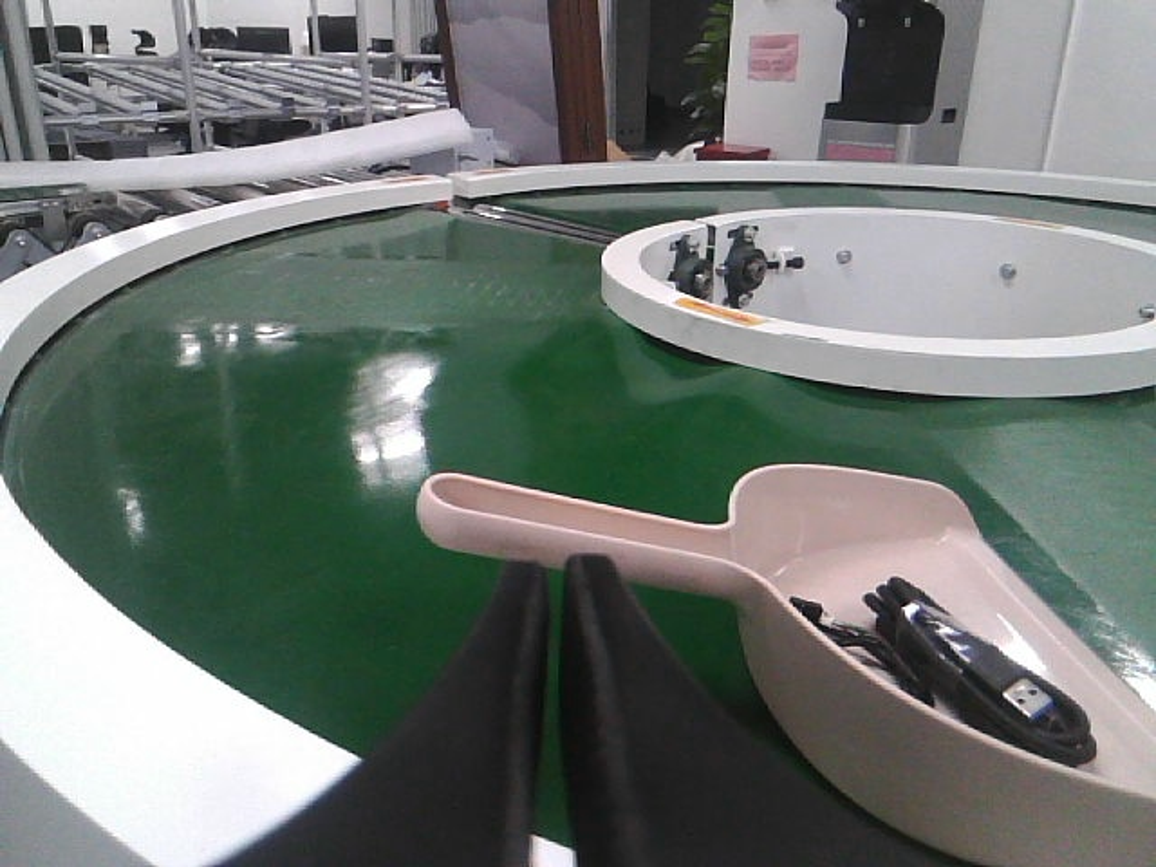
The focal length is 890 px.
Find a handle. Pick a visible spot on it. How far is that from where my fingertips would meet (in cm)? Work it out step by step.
Where the fingertips would meet: pixel (555, 617), depth ≈ 12.0 cm
Handle: pixel (479, 515), depth ≈ 30.5 cm
Forward = object depth − fingertip depth = 30.5 − 12.0 = 18.5 cm
Right of the fingertips ≈ -2.5 cm
Down from the fingertips ≈ 1.1 cm
Total distance = √(forward² + right² + down²) = √(18.5² + (-2.5)² + 1.1²) = 18.7 cm
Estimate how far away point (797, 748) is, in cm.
32.8
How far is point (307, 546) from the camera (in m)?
0.45
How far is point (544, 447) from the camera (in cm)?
57.4
